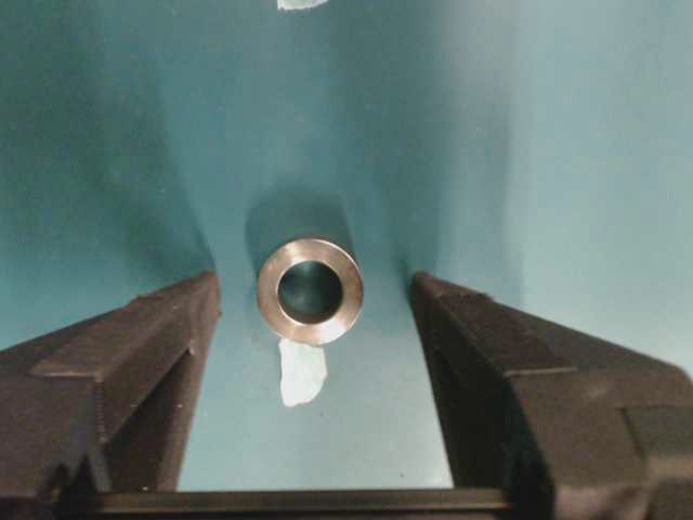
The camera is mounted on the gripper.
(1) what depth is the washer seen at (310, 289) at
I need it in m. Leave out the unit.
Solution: 0.162
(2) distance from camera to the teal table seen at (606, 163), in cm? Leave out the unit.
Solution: 15.8
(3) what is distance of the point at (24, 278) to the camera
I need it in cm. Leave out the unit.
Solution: 16.1
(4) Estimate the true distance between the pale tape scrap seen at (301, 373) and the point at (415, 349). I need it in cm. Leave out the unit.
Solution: 2.8
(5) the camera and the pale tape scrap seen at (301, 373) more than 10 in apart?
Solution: No
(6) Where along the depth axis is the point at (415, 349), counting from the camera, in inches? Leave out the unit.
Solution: 6.6
